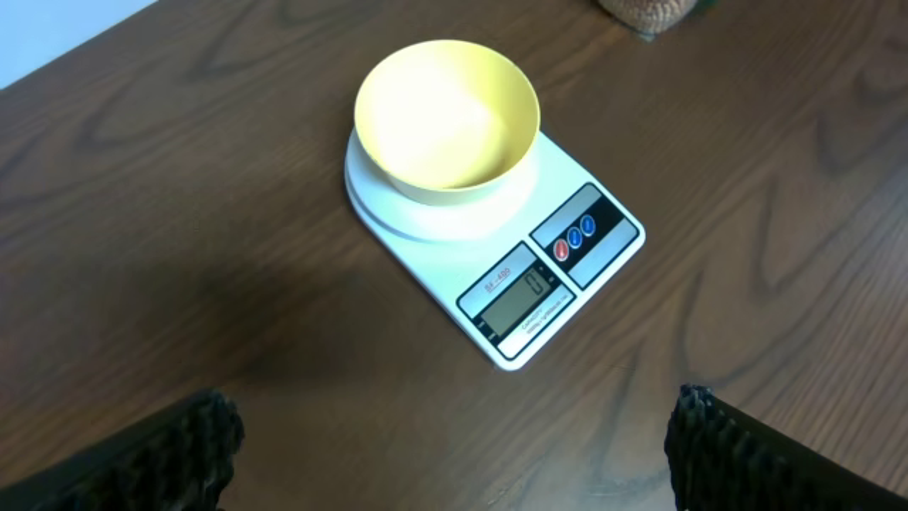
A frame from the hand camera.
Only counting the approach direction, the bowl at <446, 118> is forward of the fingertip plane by twenty-seven centimetres.
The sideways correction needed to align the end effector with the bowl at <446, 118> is one centimetre left.
